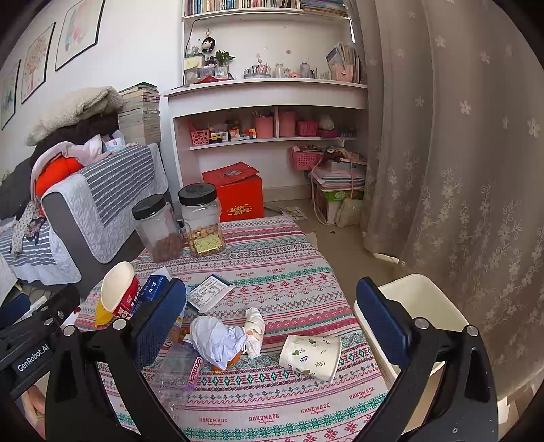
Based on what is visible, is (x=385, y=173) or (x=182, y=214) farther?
(x=385, y=173)

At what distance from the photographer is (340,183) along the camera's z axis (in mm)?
977

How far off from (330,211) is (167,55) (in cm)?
133.8

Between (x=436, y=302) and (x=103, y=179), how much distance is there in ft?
3.46

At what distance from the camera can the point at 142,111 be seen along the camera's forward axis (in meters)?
0.79

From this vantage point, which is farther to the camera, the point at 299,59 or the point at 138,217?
the point at 299,59

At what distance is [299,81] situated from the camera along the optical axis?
0.68 meters

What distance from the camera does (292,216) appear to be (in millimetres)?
1225

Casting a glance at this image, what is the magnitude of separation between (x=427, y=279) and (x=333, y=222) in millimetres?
753

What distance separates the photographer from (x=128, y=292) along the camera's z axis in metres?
0.29

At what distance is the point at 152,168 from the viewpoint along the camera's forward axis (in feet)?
3.08

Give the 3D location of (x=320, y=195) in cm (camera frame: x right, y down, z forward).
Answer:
(27.2, -15.1, 116.1)

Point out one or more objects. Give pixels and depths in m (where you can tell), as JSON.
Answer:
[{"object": "curtain", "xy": [459, 170]}, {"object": "tissue", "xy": [255, 328], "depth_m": 0.301}, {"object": "red box", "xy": [238, 194], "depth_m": 0.972}, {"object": "tipped floral paper cup", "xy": [311, 355], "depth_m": 0.234}, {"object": "printed card", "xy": [209, 292], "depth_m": 0.384}, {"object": "cream bin", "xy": [415, 306], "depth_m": 0.401}]

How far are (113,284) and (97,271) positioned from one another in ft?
1.19

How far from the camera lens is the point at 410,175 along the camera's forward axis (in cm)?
63.1

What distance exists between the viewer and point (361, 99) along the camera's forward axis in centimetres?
78.5

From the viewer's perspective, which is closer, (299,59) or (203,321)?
(203,321)

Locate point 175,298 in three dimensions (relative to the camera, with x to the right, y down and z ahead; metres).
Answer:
(-0.048, 0.038, 0.091)
